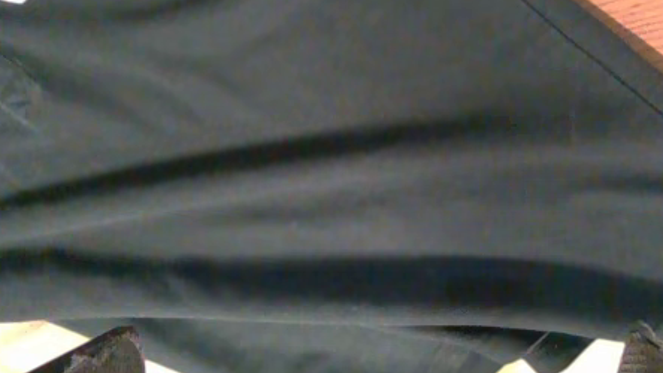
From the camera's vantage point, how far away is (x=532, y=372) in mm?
298

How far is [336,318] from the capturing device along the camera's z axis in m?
0.30

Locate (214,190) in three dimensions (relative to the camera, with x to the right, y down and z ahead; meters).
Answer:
(-0.069, 0.002, 0.299)

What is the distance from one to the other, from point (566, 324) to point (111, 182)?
0.29m

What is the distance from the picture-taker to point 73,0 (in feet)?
0.92

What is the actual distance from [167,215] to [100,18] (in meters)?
0.12

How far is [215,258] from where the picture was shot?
0.32m

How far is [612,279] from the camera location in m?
0.26

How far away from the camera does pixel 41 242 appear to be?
34.2 cm

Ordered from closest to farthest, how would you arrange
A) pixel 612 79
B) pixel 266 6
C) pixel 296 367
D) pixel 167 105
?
pixel 612 79, pixel 266 6, pixel 167 105, pixel 296 367

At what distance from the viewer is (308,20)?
0.839ft

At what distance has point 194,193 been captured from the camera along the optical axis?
30.2 cm

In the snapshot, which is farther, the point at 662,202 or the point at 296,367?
the point at 296,367

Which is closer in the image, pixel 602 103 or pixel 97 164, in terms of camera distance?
pixel 602 103

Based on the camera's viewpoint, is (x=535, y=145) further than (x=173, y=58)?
No

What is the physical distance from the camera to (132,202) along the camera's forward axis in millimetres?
310

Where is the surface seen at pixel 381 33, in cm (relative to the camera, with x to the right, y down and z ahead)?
(2.6, -7.9, 24.9)

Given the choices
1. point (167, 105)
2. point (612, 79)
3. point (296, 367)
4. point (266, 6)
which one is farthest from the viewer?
point (296, 367)

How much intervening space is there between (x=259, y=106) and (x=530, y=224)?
0.17 meters

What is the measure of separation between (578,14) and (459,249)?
14.1cm

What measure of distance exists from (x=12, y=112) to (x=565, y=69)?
1.052ft

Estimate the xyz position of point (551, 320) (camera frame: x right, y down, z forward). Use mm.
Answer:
(131, 80, 276)

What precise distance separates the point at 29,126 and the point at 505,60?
28.4cm
